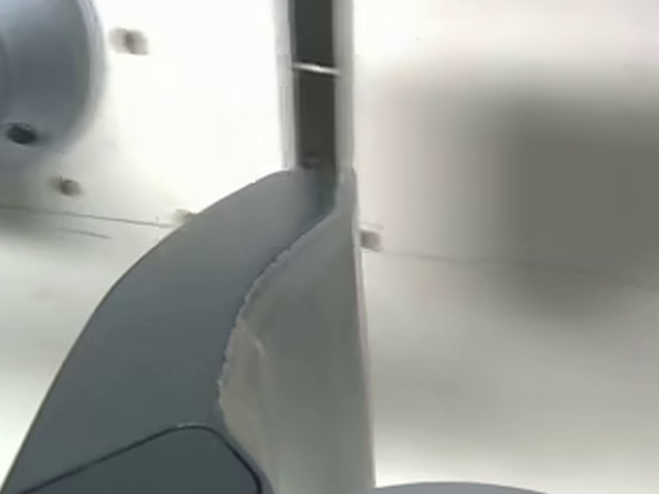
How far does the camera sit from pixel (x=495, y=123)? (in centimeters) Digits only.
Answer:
25.0
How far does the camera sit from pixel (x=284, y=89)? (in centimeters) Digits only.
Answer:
25.9
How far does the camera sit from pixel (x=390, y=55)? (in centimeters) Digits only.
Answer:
24.4
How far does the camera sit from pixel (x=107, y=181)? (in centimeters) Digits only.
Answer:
29.6
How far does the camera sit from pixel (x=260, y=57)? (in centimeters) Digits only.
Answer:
25.4
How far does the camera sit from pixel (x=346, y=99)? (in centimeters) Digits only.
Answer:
25.6
